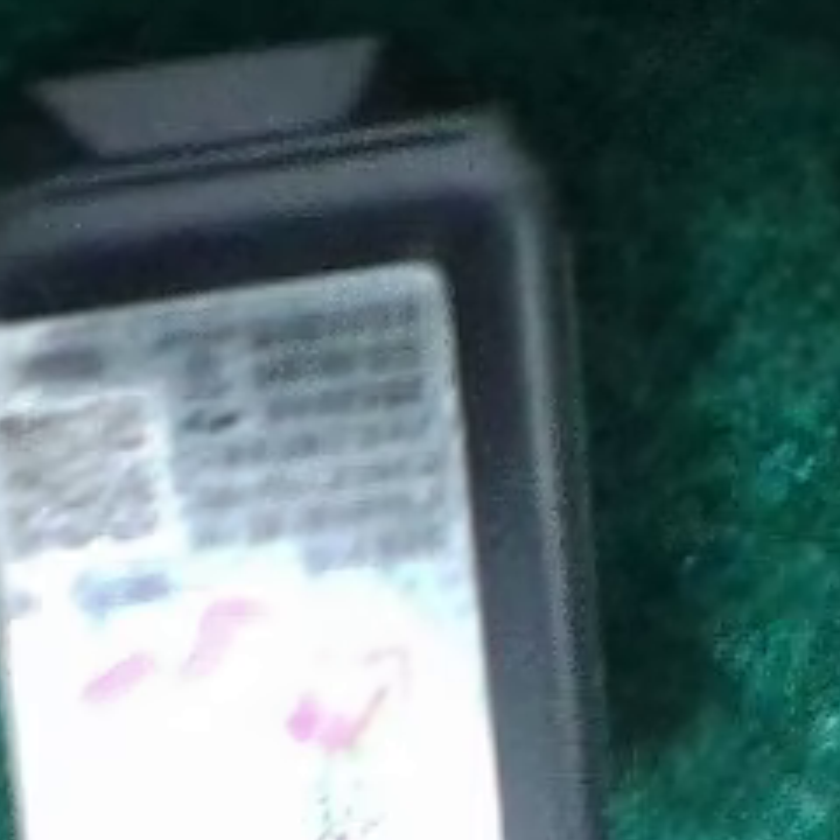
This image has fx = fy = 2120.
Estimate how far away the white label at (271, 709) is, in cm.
14.3
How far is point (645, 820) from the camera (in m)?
0.202
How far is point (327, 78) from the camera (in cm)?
15.3
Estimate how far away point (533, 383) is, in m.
0.142
